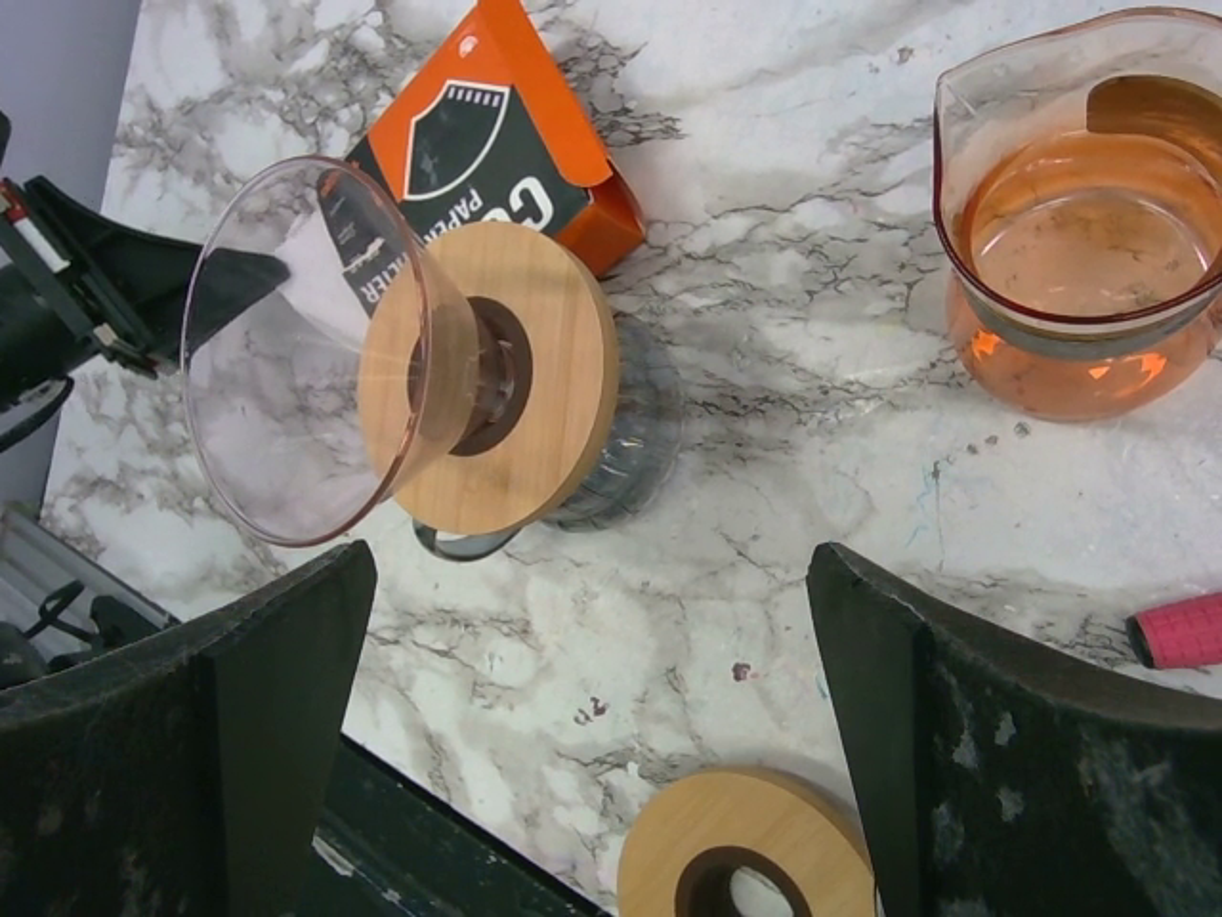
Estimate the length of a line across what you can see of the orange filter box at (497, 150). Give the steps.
Actual size ≈ 14.1 cm
Endpoints: (421, 69), (607, 266)
Size in pixels = √((607 − 421)² + (266 − 69)²) = 271 px
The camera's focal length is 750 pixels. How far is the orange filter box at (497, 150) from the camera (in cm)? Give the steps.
Distance from the camera = focal length × actual size / size in pixels = 750 × 14.1 / 271 = 39.0 cm
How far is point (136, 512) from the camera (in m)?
0.590
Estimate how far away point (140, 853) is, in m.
0.078
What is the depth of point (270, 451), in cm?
24.6
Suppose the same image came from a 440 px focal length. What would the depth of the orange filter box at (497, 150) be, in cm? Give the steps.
Distance from the camera = focal length × actual size / size in pixels = 440 × 14.1 / 271 = 22.9 cm
